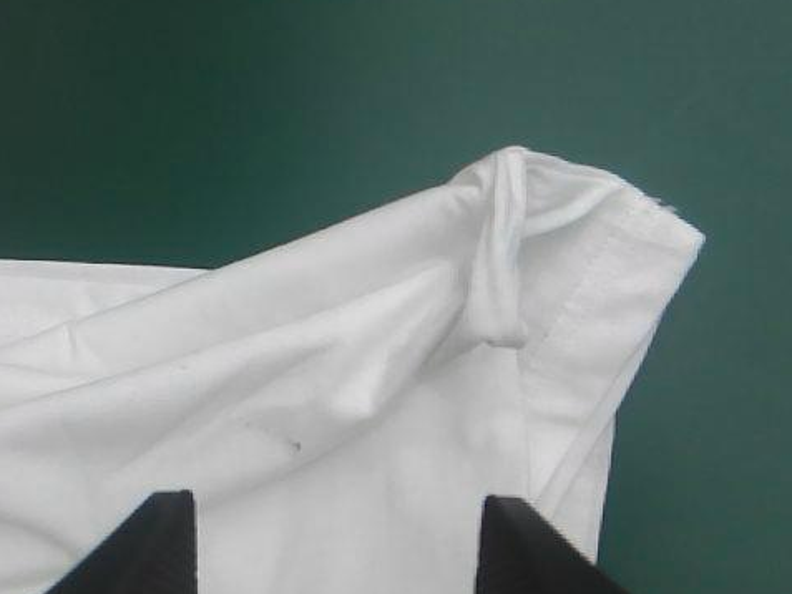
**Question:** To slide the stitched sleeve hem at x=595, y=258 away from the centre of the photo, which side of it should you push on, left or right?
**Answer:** left

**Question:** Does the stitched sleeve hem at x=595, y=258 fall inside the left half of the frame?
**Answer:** no

